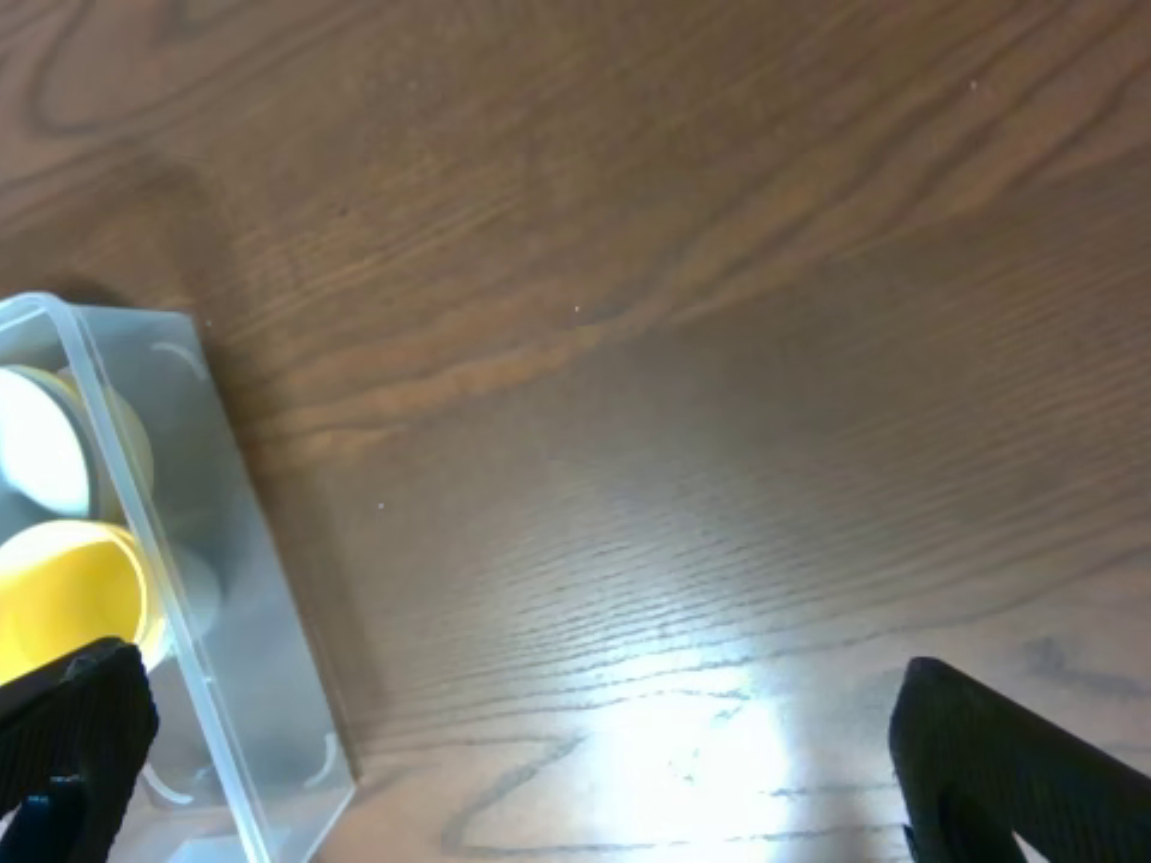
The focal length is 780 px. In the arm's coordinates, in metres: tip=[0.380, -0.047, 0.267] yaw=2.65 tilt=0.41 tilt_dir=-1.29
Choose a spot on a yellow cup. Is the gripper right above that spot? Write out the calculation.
Yellow cup: at (63, 595)
Going straight down, the gripper lands at: (691, 425)
Gap right in the picture ≈ -0.280 m
Gap up in the picture ≈ -0.081 m
Picture right, in the arm's axes = (cos(yaw), sin(yaw)) = (cos(2.65), sin(2.65)) = (-0.882, 0.472)
Picture up, in the arm's axes = (-sin(yaw), cos(yaw)) = (-0.472, -0.882)
Move = gap right * picture right + gap up * picture up = -0.280 * (-0.882, 0.472) + (-0.081) * (-0.472, -0.882) = (0.285, -0.061) m
New position = tip + move = (0.380, -0.047) + (0.285, -0.061) = (0.665, -0.108) m
Length of the move = sqrt(0.285^2 + (-0.061)^2) = 0.291 m
Lined up (within 0.02 m)? 0.291 >= 0.02, so no
